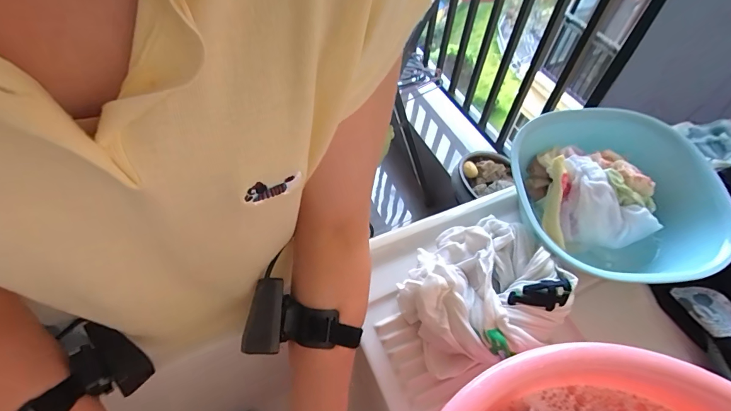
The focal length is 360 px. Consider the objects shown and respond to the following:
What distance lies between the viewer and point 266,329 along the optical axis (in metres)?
0.34

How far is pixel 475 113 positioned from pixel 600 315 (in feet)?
4.00

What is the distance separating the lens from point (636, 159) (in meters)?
0.51

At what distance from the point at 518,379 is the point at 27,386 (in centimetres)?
38.1

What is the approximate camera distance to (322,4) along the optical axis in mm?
186

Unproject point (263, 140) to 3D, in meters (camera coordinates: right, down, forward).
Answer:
(-0.060, -0.038, 0.214)

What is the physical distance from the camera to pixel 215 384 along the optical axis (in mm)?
528

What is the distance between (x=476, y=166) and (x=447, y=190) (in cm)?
26.4

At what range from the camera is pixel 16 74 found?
0.15 m

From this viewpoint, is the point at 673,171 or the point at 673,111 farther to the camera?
the point at 673,111

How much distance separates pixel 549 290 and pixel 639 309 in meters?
0.20

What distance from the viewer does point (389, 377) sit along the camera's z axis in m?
0.40

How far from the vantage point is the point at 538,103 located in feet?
4.10

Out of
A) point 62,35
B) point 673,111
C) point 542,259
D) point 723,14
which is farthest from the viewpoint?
point 673,111

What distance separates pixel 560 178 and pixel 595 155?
8.0 centimetres

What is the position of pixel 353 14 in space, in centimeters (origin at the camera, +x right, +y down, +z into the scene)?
(-0.6, -10.1, 19.3)

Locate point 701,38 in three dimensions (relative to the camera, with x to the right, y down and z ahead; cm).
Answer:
(75.8, -37.8, 82.3)

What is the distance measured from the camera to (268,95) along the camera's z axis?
0.662 ft

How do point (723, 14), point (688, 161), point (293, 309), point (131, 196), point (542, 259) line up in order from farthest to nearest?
point (723, 14) > point (688, 161) > point (542, 259) > point (293, 309) > point (131, 196)

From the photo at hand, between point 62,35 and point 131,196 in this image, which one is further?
point 131,196

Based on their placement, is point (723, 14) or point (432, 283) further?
point (723, 14)

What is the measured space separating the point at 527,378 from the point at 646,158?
14.85 inches

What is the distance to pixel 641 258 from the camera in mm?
504
